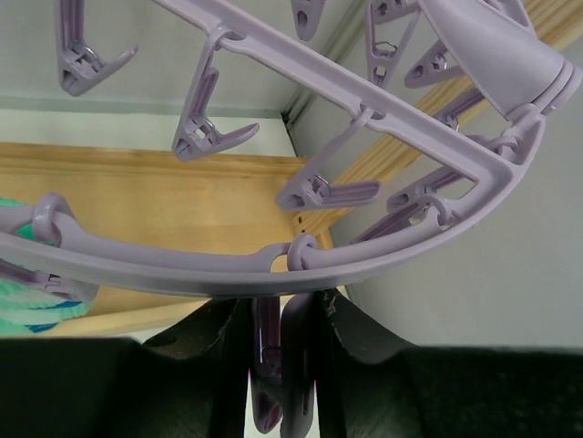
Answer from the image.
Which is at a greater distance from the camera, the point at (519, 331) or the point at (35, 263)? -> The point at (519, 331).
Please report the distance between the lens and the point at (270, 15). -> 20.5 inches.
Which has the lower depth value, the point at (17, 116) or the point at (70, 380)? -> The point at (70, 380).
